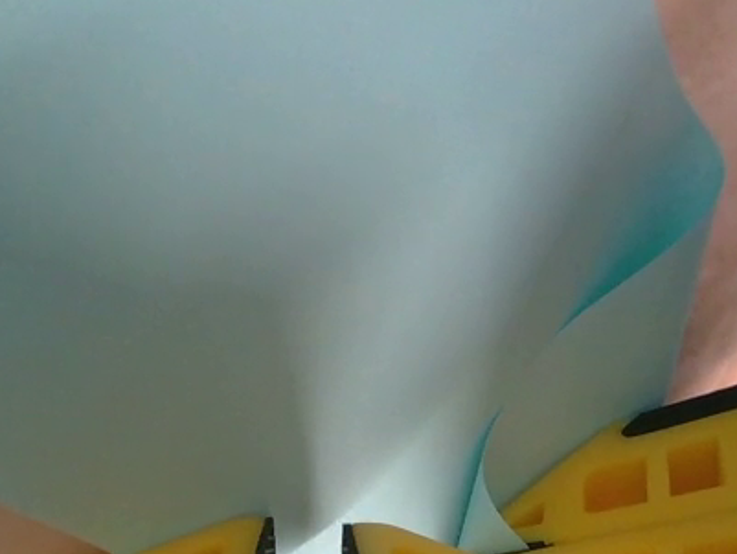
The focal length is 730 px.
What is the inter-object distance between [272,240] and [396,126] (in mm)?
20

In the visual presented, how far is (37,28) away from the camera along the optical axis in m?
0.06

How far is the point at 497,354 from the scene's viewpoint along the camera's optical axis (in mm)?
111

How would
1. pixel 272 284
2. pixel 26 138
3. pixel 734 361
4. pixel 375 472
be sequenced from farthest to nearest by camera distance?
pixel 734 361 > pixel 375 472 > pixel 272 284 > pixel 26 138

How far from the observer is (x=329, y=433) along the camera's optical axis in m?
0.10

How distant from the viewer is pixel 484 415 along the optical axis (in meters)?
0.11

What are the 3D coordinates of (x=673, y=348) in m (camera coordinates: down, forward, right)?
(0.014, 0.140, 0.057)

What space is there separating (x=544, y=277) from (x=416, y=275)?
0.03 meters

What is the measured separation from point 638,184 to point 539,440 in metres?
0.04

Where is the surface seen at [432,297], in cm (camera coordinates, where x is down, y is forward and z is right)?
(0.3, 9.9, 0.8)

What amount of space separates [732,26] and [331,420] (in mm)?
89

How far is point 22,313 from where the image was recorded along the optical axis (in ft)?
0.22

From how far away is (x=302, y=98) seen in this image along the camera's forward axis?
77 millimetres

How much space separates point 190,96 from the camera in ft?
0.23

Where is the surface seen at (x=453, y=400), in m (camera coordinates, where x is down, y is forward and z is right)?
(0.018, 0.108, 0.012)

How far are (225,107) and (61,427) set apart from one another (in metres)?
0.04

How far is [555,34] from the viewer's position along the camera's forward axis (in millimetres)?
96

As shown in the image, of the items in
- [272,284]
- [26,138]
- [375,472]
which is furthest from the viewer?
[375,472]

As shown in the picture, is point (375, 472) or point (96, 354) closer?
point (96, 354)

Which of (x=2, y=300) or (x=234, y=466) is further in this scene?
(x=234, y=466)

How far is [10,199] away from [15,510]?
0.03 meters

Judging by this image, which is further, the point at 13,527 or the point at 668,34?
the point at 668,34

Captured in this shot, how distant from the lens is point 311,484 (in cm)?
9.6
